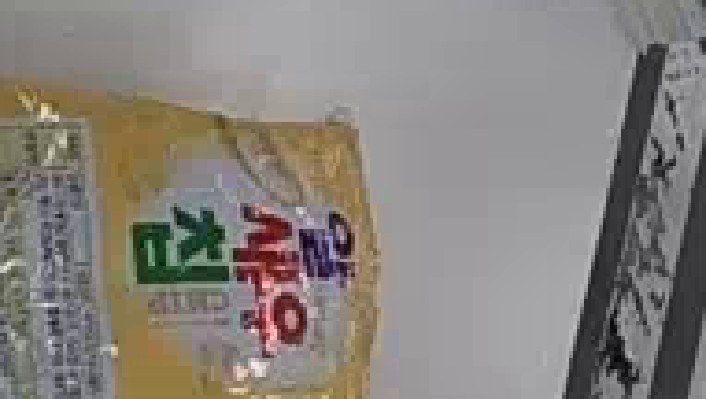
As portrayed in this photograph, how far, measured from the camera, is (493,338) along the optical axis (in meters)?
0.454

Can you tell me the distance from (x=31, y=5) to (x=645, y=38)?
1.500ft

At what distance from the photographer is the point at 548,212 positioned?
19.70 inches

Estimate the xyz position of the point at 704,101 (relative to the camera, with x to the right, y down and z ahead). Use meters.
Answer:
(1.133, -0.313, 2.904)

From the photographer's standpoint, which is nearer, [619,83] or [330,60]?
[330,60]

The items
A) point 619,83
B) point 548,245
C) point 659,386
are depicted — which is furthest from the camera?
point 659,386

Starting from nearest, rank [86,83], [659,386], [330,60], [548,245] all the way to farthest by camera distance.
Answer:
[86,83] < [330,60] < [548,245] < [659,386]

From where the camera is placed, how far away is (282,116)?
33.1cm

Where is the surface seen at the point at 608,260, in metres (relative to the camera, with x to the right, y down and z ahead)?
(0.693, 0.176, 2.368)

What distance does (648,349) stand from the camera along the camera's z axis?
2605 mm

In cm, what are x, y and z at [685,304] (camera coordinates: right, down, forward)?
(107.4, 35.6, 282.8)

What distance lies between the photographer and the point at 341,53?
360 millimetres

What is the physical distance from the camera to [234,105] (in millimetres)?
311

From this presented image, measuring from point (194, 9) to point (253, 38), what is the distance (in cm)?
3.0

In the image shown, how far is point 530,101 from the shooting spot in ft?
1.590

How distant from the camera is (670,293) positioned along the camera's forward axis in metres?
2.718

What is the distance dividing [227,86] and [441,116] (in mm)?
142

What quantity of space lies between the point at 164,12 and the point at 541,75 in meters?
0.271

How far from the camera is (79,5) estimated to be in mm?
259

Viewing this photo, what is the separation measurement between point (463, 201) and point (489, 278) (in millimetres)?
49

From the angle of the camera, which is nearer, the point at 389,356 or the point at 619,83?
the point at 389,356

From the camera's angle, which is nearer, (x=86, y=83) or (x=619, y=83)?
(x=86, y=83)

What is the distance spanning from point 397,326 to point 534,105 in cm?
17.0
